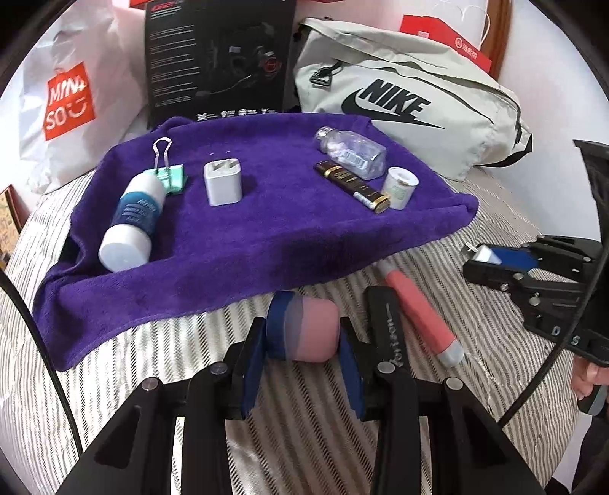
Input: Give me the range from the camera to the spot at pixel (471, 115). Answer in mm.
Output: 201 mm.
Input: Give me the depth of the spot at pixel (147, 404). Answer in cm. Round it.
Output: 5 cm.
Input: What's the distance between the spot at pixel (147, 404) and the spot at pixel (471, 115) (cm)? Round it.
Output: 40 cm.
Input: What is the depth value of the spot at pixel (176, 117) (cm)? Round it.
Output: 21 cm.
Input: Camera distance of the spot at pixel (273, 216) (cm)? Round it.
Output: 18 cm.
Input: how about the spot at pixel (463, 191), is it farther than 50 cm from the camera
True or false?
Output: False.
